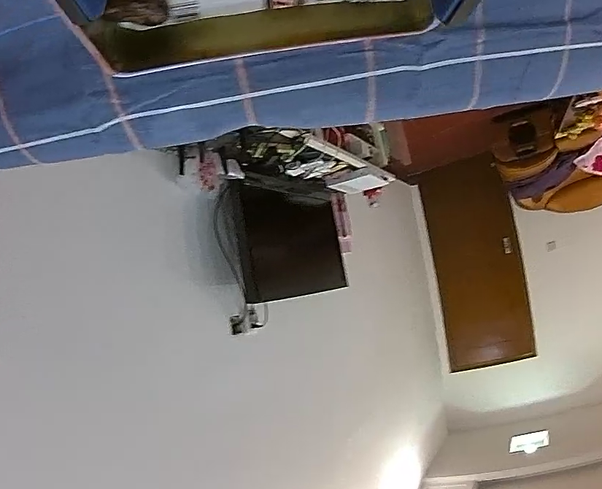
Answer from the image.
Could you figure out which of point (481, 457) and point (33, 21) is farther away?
Point (481, 457).
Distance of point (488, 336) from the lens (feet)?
13.5 ft.
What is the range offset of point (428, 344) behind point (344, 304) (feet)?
4.8 ft.
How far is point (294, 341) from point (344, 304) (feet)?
2.0 ft.
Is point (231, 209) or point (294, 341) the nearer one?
Point (231, 209).
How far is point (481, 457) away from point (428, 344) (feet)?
4.0 ft.
